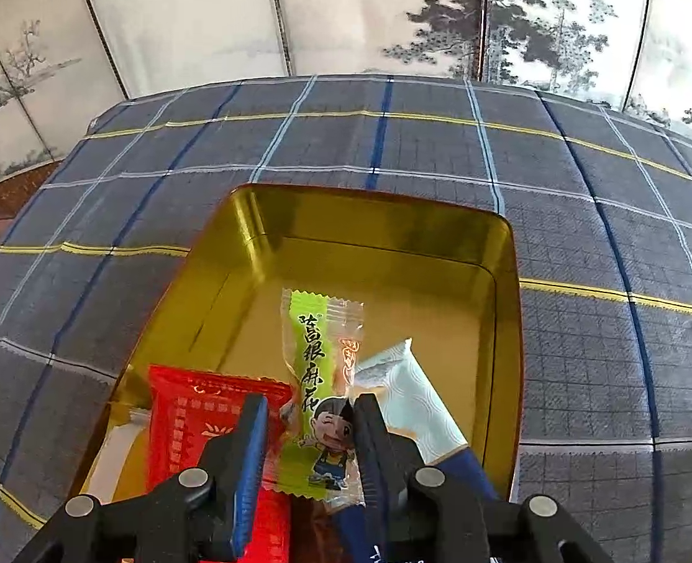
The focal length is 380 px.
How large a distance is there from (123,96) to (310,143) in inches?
37.07

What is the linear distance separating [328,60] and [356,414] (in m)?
0.989

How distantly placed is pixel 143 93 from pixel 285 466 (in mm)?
1168

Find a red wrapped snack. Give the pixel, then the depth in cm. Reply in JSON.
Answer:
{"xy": [188, 445], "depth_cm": 11.7}

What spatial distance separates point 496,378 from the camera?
0.188 metres

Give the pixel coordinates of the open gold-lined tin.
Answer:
(508, 283)

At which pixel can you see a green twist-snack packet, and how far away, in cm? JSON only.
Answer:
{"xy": [320, 382], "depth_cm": 11.9}

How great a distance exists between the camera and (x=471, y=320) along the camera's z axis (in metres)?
0.223

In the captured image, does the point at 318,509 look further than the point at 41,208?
No

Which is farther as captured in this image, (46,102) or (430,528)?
(46,102)

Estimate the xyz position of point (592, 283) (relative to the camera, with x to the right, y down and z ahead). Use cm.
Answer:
(17.8, -0.1, 23.5)

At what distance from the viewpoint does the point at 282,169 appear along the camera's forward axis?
1.088 feet

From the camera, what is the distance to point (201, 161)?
1.168ft

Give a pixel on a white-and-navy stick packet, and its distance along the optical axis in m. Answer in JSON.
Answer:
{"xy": [412, 401], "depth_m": 0.130}

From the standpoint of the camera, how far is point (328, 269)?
0.826 feet

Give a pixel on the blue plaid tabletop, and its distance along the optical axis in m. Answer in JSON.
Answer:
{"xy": [623, 233], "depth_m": 0.266}

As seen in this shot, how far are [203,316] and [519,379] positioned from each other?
0.178m

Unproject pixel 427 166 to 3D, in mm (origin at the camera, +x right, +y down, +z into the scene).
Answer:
(72, -101, 323)

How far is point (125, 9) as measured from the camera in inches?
27.48

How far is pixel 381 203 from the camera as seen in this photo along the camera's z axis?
0.740ft

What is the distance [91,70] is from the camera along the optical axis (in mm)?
831

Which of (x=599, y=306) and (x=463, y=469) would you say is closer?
(x=463, y=469)
